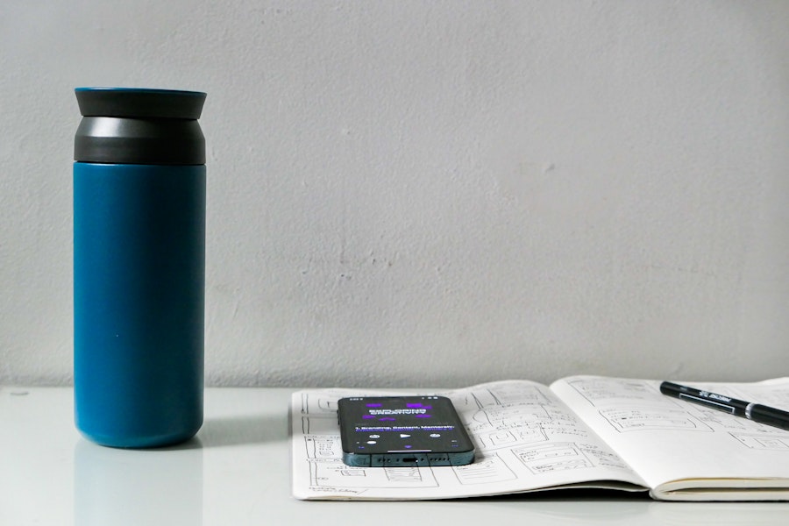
Q1. What would a ruler say the black tumbler lid at (138, 126) is, lengthwise? A rough figure will do.
A1. 65 millimeters

Q2. What would a ruler say the tumbler lid rim is, lengthwise? A rough figure will do.
A2. 66 millimeters

Q3. What would a ruler say the blue tumbler is, lengthwise? A rough figure will do.
A3. 195 millimeters

Q4. Not the length, the width: how wide is the blue tumbler? A rough figure will do.
A4. 71 millimeters

Q5. Compute the norm of the vector from the black tumbler lid at (138, 126) to the blue tumbler at (139, 266). A rough figure will do.
A5. 76 millimeters

Q6. Guess how far the smartphone is from the lens. A rough figure will do.
A6. 737 millimeters

Q7. Quick one: depth of the tumbler lid rim? A rough figure will do.
A7. 684 millimeters

